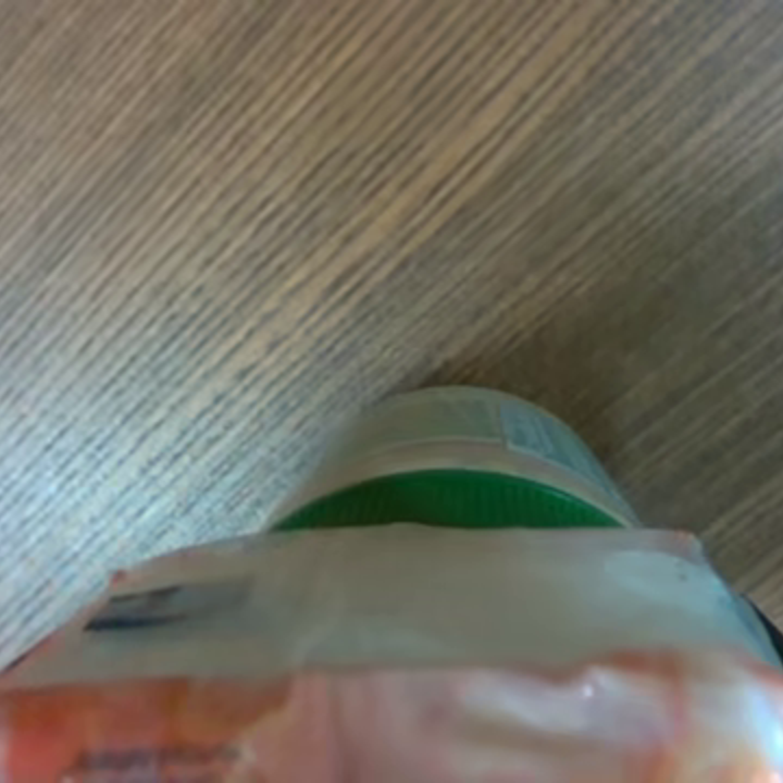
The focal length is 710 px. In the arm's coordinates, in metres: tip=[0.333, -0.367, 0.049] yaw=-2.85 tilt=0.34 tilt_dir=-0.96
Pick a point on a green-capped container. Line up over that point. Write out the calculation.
Green-capped container: pixel (453, 457)
Going straight down, the gripper lands at: (492, 516)
Gap right in the picture ≈ -0.002 m
Gap up in the picture ≈ 0.024 m
Picture right, in the arm's axes = (cos(yaw), sin(yaw)) = (cos(-2.85), sin(-2.85)) = (-0.958, -0.287)
Picture up, in the arm's axes = (-sin(yaw), cos(yaw)) = (0.287, -0.958)
Move = gap right × picture right + gap up × picture up = -0.002 × (-0.958, -0.287) + 0.024 × (0.287, -0.958) = (0.009, -0.022) m
New position = tip + move = (0.333, -0.367) + (0.009, -0.022) = (0.342, -0.389) m
Distance to move = √(0.009² + (-0.022)²) = 0.024 m
Lined up before the move (within 0.02 m)? 0.024 ≥ 0.02, so no
